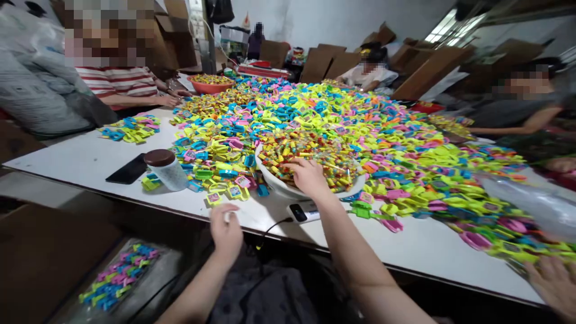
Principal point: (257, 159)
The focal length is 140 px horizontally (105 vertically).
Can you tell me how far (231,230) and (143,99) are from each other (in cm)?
110.9

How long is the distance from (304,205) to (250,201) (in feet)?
0.56

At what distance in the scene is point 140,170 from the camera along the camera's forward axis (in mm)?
481

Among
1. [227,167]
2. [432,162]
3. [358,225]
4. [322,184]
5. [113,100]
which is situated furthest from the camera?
[113,100]

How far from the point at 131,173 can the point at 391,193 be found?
0.92 m

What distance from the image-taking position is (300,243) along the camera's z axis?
385mm

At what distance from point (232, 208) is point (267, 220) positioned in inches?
7.18

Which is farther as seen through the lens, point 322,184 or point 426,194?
point 426,194

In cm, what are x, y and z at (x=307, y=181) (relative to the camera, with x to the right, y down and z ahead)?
(11.2, 6.5, 31.2)

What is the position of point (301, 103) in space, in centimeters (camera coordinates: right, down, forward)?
(21.9, -37.0, 69.1)

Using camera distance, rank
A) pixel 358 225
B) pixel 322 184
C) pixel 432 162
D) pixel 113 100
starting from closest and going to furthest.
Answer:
pixel 322 184, pixel 358 225, pixel 432 162, pixel 113 100

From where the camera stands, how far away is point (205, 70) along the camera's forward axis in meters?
1.26

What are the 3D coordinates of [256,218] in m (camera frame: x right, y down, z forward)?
(-0.004, 0.230, 0.412)

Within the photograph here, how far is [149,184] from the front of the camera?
1.407 feet

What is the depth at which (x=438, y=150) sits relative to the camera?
736mm

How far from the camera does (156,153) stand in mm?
322

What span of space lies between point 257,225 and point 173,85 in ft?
6.04

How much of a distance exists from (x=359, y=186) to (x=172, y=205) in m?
0.56

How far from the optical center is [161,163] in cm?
33.2

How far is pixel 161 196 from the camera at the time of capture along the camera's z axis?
1.432 ft

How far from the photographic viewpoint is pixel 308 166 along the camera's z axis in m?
0.33

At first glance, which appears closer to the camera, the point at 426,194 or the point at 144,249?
the point at 426,194
